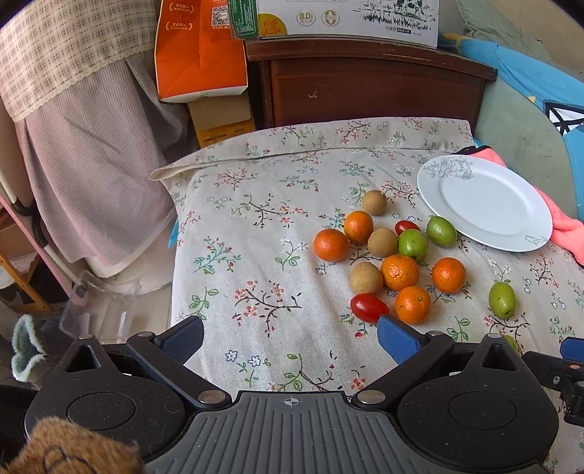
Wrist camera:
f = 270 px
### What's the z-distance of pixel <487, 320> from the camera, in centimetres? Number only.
18.9

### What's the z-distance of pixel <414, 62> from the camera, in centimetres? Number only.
33.8

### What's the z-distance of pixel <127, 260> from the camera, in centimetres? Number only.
53.2

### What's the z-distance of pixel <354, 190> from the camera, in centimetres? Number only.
32.1

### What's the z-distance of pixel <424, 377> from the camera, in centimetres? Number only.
6.8

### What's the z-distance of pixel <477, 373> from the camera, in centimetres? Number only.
6.1

